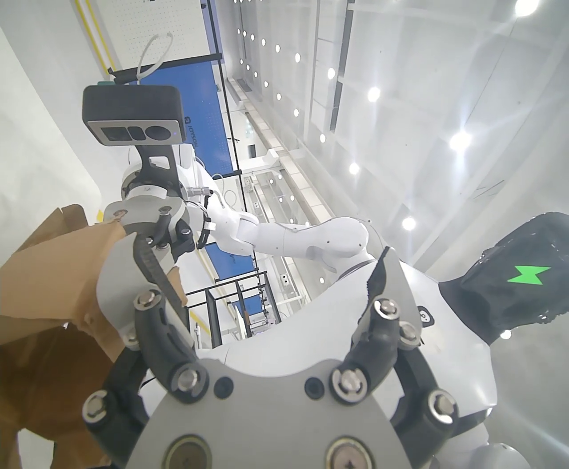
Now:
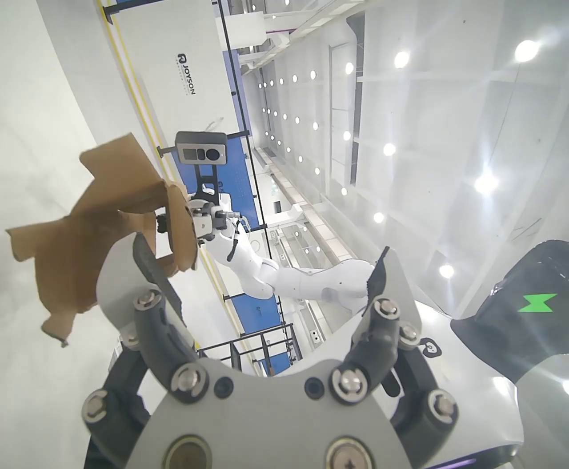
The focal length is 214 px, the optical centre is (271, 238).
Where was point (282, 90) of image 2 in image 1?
[262, 9]
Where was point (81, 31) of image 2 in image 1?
out of view
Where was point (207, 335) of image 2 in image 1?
[181, 283]
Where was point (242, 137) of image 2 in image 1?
[214, 63]
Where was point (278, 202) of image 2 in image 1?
[253, 146]
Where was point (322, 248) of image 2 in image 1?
[296, 198]
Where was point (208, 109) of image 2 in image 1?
[170, 23]
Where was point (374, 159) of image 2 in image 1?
[357, 104]
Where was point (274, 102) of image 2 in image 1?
[251, 23]
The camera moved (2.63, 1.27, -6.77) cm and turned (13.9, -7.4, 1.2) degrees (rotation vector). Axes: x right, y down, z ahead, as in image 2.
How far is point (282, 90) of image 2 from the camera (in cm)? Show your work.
Same point in image 1: (262, 9)
Lens distortion: too large to triangulate
Depth ≈ 705.2 cm
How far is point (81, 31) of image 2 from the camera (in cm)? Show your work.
Same point in image 1: out of view, so can't triangulate
Depth ≈ 151.2 cm
